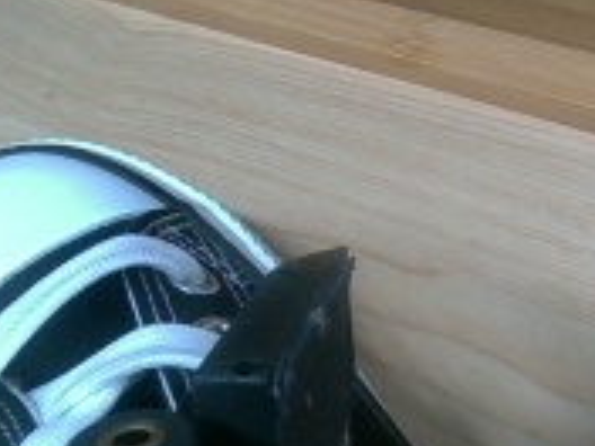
From this vantage point, how far off is the spot at (468, 177)? Approximately 19.8 centimeters.
please estimate depth for the spot at (542, 299) Approximately 17.0 centimeters.
What's the depth of the spot at (140, 292) in this frame? Approximately 14.3 centimeters.
Checking: how far is the spot at (21, 99) from the spot at (542, 299)? Approximately 18.0 centimeters.
Tell me how far into the scene the spot at (89, 18) sits, measured from the camera. Approximately 27.9 centimeters.
Need to know the nearer one: the spot at (579, 38) or the spot at (21, 99). The spot at (579, 38).
